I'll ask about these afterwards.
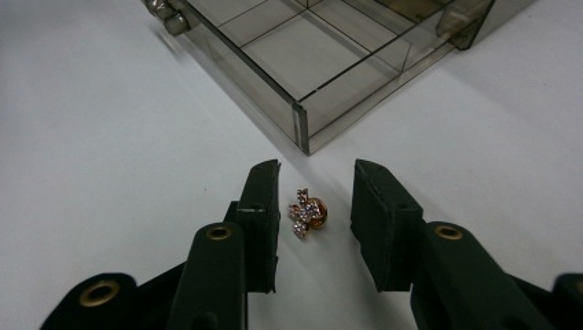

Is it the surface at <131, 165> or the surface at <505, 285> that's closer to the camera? The surface at <505, 285>
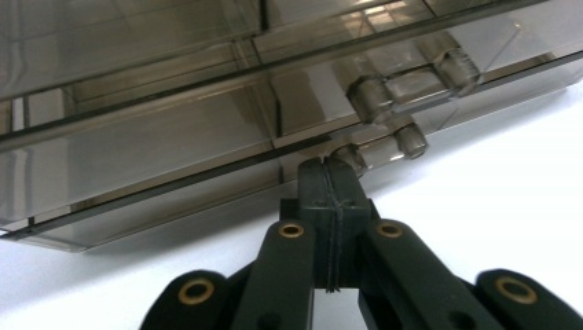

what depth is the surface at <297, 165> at 9.8 cm
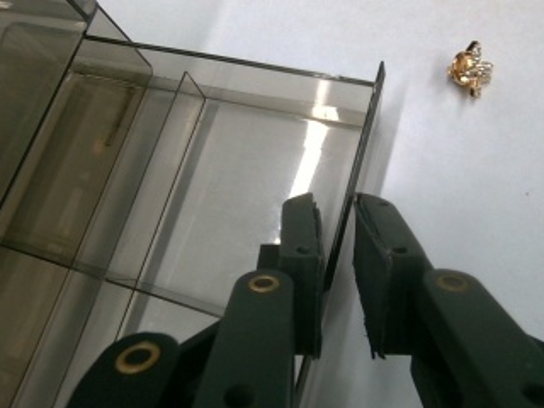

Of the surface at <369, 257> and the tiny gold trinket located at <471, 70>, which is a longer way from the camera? The tiny gold trinket located at <471, 70>
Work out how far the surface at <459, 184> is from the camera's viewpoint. 11.6 cm
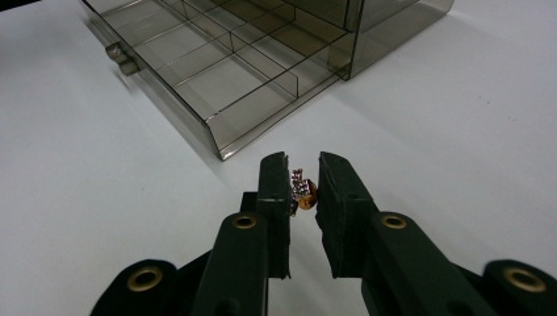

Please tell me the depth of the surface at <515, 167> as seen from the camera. 15.0 cm
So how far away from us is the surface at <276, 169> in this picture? 9.0 cm
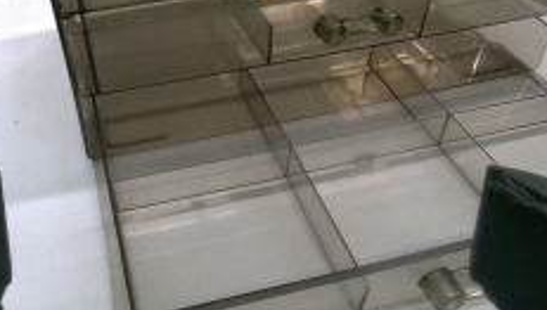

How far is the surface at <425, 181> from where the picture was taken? 23.1 cm
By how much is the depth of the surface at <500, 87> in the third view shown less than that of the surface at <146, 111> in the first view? 2.7 cm
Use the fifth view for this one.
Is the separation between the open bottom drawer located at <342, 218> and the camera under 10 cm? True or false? False
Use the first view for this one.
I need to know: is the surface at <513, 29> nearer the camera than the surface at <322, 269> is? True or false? False
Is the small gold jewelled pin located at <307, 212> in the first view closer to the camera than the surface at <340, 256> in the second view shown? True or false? False
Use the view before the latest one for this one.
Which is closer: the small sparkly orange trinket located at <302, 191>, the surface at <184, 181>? The small sparkly orange trinket located at <302, 191>
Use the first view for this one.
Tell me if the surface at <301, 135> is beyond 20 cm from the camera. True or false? False
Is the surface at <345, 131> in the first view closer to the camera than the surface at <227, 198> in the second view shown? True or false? False
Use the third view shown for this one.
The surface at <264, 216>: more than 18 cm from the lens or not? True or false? False
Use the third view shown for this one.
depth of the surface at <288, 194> 11.4 cm
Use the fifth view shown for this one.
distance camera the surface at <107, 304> 17.5 cm
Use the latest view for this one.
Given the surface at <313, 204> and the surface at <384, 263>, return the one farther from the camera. The surface at <313, 204>
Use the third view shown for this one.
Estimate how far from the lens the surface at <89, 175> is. 12.7 cm
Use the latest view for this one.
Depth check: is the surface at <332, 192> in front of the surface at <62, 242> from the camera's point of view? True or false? False
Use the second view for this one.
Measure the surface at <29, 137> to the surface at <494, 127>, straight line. 16.4 cm
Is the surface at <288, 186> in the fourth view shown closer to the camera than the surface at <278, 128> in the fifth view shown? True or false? True
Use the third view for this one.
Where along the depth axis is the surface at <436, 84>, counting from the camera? 12.7 cm
